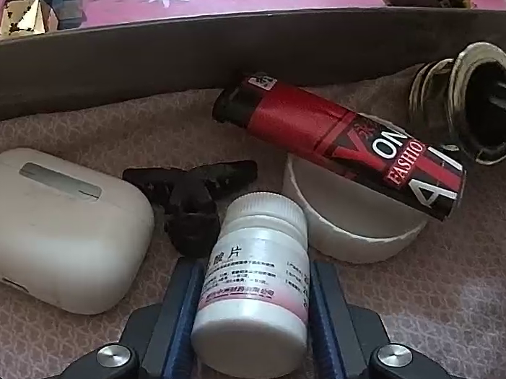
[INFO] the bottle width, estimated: 2.5 centimeters
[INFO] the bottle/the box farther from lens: the box
